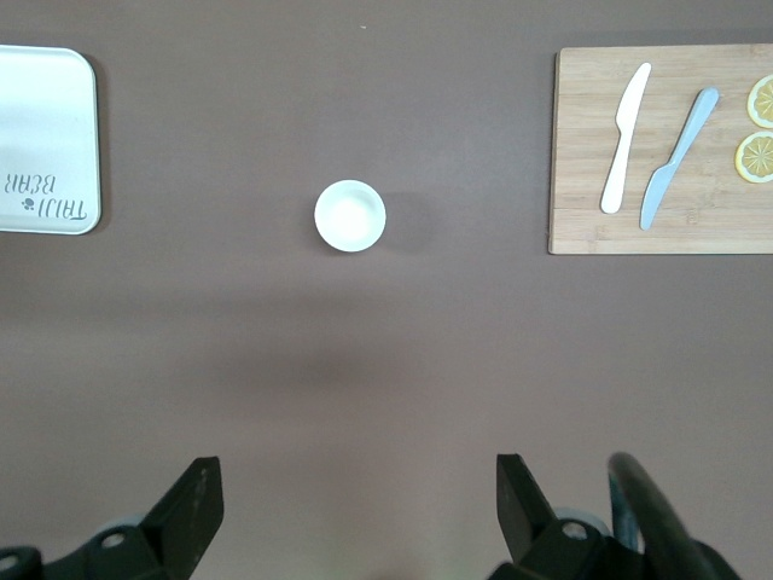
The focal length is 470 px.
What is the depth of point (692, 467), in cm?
61.8
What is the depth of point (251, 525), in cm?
64.6
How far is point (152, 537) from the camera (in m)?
0.112
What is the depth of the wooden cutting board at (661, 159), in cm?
54.3
